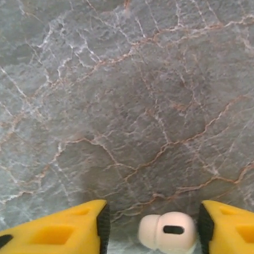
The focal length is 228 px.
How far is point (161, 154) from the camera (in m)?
0.09
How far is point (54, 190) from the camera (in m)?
0.10
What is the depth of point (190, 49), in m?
0.09
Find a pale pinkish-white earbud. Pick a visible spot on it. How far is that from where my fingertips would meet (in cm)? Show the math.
Where the fingertips would meet: at (155, 210), depth ≈ 9.3 cm
Pale pinkish-white earbud: at (168, 231), depth ≈ 8.5 cm
Forward = object depth − fingertip depth = 8.5 − 9.3 = -0.8 cm
Right of the fingertips ≈ 0.5 cm
Down from the fingertips ≈ 0.5 cm
Total distance = √(forward² + right² + down²) = √((-0.8)² + 0.5² + 0.5²) = 1.1 cm
